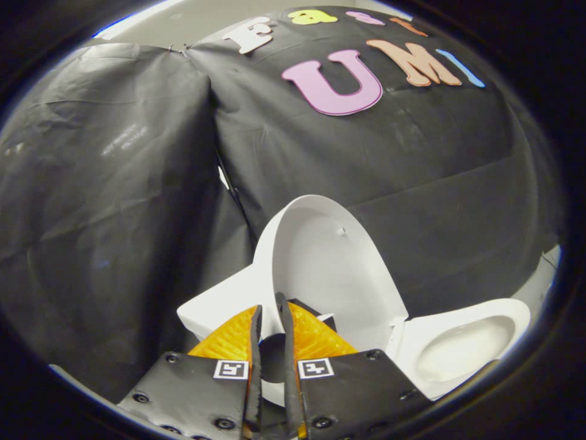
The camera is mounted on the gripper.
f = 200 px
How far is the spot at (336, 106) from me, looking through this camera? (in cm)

About 51.0 cm.

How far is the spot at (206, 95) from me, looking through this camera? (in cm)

About 52.0 cm.

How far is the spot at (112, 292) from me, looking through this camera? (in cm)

About 21.5 cm.

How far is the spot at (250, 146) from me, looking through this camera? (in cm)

About 59.9 cm.

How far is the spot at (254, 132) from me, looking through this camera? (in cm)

About 58.8 cm.

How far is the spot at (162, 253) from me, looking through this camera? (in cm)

About 33.6 cm.

